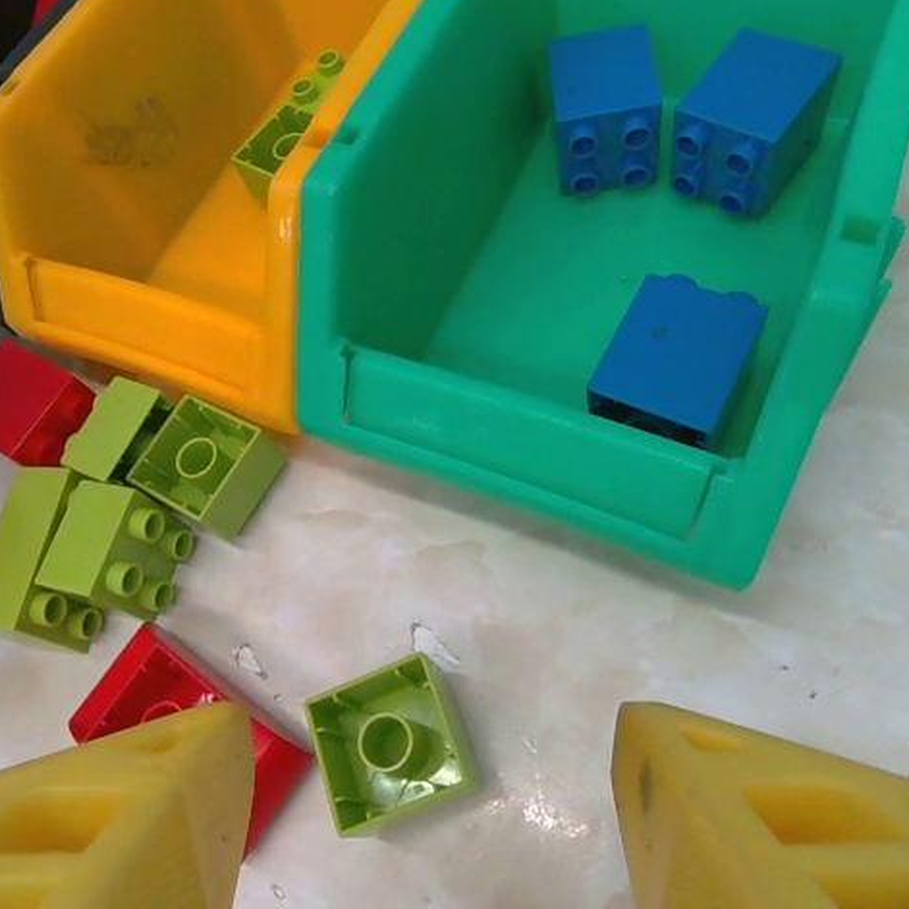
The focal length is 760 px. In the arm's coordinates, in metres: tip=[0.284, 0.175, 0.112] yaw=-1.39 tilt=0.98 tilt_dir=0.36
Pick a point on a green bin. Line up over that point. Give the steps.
Green bin: at (545, 437)
Spot straight below the gripper: (541, 801)
Gap right in the picture ≈ 0.012 m
Gap up in the picture ≈ 0.074 m
Picture right, in the arm's axes = (cos(yaw), sin(yaw)) = (cos(-1.39), sin(-1.39)) = (0.180, -0.984)
Picture up, in the arm's axes = (-sin(yaw), cos(yaw)) = (0.984, 0.180)
Move = gap right × picture right + gap up × picture up = 0.012 × (0.180, -0.984) + 0.074 × (0.984, 0.180) = (0.075, 0.002) m
Goal = tip + move = (0.284, 0.175) + (0.075, 0.002) = (0.359, 0.177) m
Length of the move = √(0.075² + 0.002²) = 0.075 m
Lined up before the move (within 0.02 m)? 0.075 ≥ 0.02, so no
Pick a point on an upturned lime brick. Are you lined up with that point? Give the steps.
Upturned lime brick: at (390, 742)
Spot straight below the gripper: (541, 801)
Gap right in the picture ≈ -0.033 m
Gap up in the picture ≈ 0.013 m
Picture right, in the arm's axes = (cos(yaw), sin(yaw)) = (cos(-1.39), sin(-1.39)) = (0.180, -0.984)
Picture up, in the arm's axes = (-sin(yaw), cos(yaw)) = (0.984, 0.180)
Move = gap right × picture right + gap up × picture up = -0.033 × (0.180, -0.984) + 0.013 × (0.984, 0.180) = (0.007, 0.035) m
Goal = tip + move = (0.284, 0.175) + (0.007, 0.035) = (0.291, 0.210) m
Length of the move = √(0.007² + 0.035²) = 0.036 m
Lined up (within 0.02 m)? 0.036 ≥ 0.02, so no
